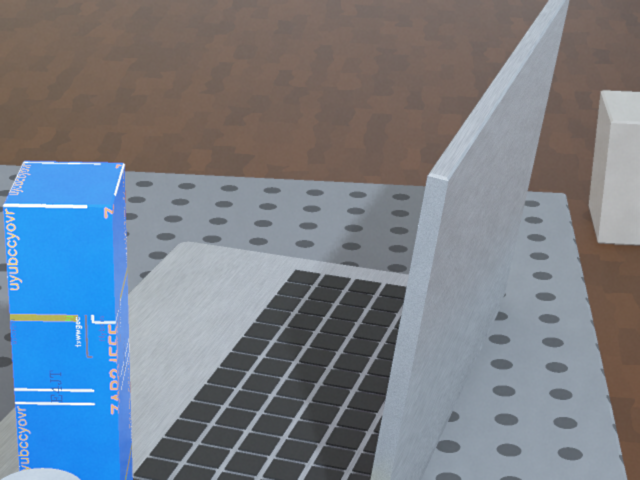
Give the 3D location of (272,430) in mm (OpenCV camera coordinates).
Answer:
(-23, 94, 743)

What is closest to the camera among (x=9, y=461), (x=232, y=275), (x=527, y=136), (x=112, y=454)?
(x=112, y=454)

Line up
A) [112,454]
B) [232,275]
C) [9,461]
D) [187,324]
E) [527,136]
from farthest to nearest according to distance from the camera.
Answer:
[232,275]
[187,324]
[527,136]
[9,461]
[112,454]

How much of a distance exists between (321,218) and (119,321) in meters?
0.452

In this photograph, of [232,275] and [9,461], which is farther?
[232,275]

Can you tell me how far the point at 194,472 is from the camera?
2.316ft

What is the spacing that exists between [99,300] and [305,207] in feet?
1.593

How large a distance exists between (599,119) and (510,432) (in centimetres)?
245.8

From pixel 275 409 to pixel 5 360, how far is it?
0.543 feet

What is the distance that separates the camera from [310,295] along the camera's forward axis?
885 mm

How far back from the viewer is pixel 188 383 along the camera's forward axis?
0.786 meters

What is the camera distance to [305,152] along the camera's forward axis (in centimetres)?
353.0

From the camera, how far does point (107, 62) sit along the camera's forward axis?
13.593 feet

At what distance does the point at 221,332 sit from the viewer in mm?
840

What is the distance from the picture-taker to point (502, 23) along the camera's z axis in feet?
15.176

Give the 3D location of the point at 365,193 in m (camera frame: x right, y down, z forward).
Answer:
(0.032, -0.033, 1.071)

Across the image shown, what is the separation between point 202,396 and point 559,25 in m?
0.274

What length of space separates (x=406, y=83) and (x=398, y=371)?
3484 mm

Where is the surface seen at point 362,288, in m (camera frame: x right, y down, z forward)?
(0.025, 0.029, 0.896)

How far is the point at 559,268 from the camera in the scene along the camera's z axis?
961 mm

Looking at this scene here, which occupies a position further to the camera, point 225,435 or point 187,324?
point 187,324

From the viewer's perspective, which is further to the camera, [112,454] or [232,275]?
[232,275]

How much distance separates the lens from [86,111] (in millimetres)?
3758
